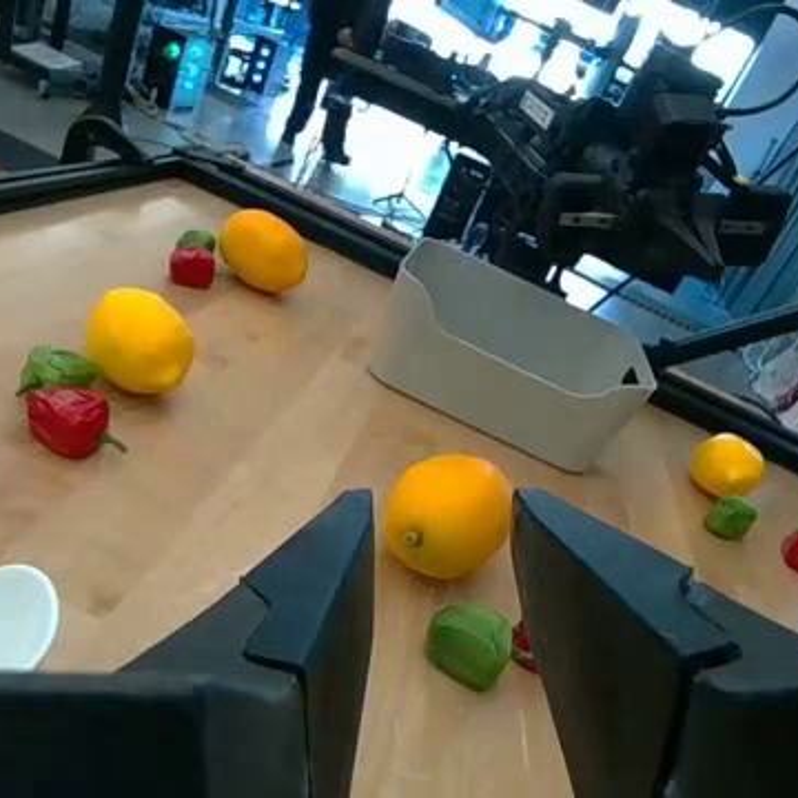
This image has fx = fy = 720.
Prompt: is the white basket @ (499, 386) on the gripper's right side
[1] No [2] Yes
Response: 2

Prompt: Determine whether the orange @ (451, 497) is positioned to the right of the gripper in the frame.
[1] No [2] Yes
Response: 2

Prompt: What depth does the camera see the orange @ (451, 497) at?
[1] 13 centimeters [2] 8 centimeters [3] 21 centimeters [4] 33 centimeters
Response: 4

Prompt: How far is the white basket @ (499, 386) from where the picture was taken?
[1] 49 centimeters [2] 106 centimeters
Response: 1

